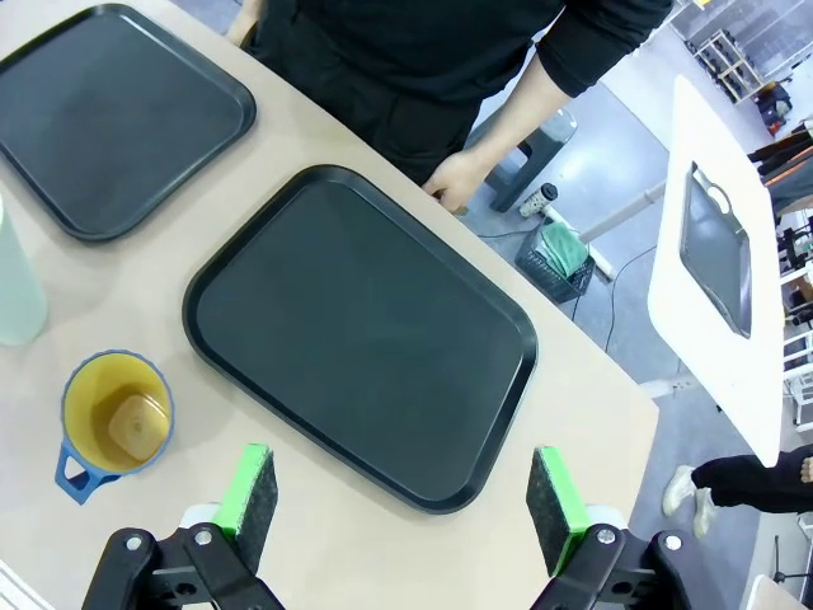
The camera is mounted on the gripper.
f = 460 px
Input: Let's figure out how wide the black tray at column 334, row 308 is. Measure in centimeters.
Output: 34.4 centimeters.
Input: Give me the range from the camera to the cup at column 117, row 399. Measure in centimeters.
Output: 31.4 centimeters.
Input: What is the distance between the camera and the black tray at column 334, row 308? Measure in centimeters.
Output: 44.6 centimeters.
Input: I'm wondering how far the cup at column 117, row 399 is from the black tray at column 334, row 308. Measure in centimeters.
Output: 22.3 centimeters.
